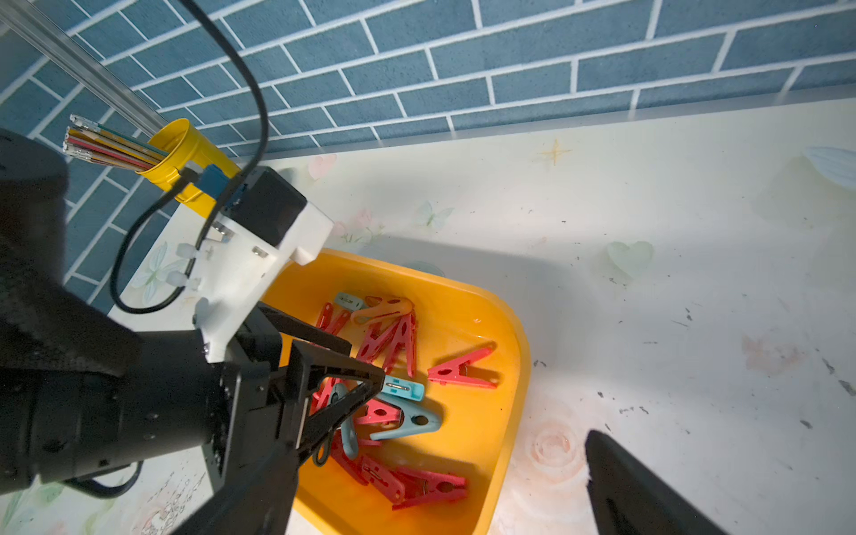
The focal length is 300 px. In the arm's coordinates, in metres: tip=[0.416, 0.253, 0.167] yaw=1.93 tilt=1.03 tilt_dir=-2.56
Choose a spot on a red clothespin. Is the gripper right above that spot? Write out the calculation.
Red clothespin: pixel (429, 487)
Where the gripper would land: (504, 461)
Gap right in the image ≈ -0.054 m
Gap up in the image ≈ -0.016 m
Image right, in the arm's axes = (cos(yaw), sin(yaw)) = (cos(1.93), sin(1.93)) = (-0.352, 0.936)
Image up, in the arm's axes = (-sin(yaw), cos(yaw)) = (-0.936, -0.352)
Move = gap right · image right + gap up · image up = -0.054 · (-0.352, 0.936) + (-0.016) · (-0.936, -0.352) = (0.034, -0.045) m
New position = tip + move = (0.416, 0.253) + (0.034, -0.045) = (0.450, 0.208) m
Distance to move = √(0.034² + (-0.045)²) = 0.056 m
Lined up (within 0.02 m)? 0.056 ≥ 0.02, so no
